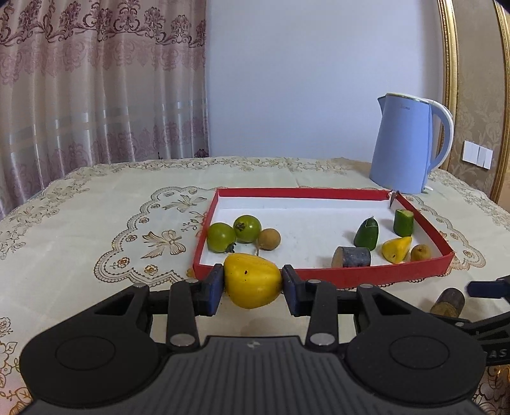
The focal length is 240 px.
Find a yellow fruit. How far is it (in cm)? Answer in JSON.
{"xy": [252, 278], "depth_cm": 12.8}
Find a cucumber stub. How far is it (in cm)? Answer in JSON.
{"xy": [367, 235], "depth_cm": 28.4}
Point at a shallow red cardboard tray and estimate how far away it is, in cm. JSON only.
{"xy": [406, 271], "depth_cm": 21.9}
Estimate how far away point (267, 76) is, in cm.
113.4
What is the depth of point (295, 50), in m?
1.027
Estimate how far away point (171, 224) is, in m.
0.343
